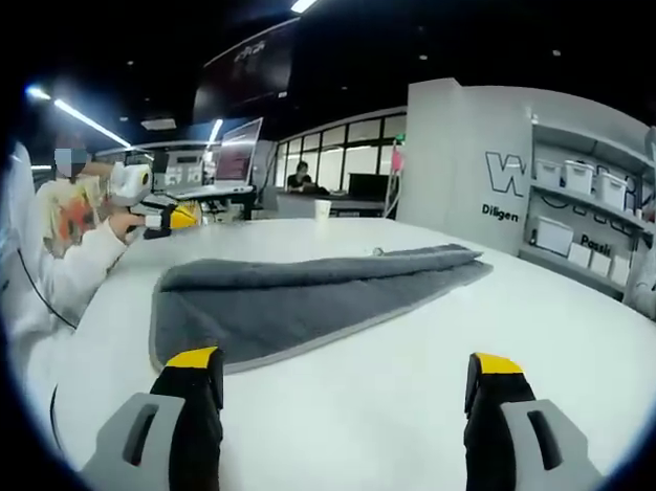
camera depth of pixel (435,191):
246.3 cm
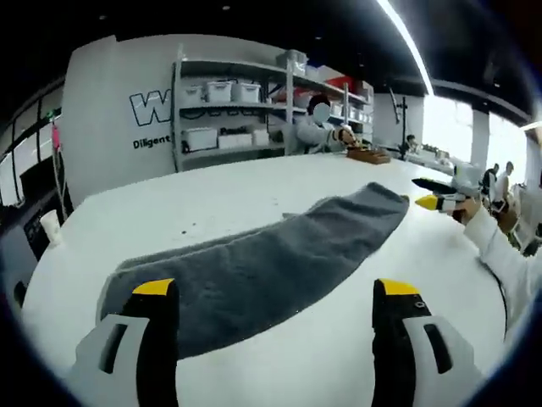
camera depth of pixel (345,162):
103.8 cm
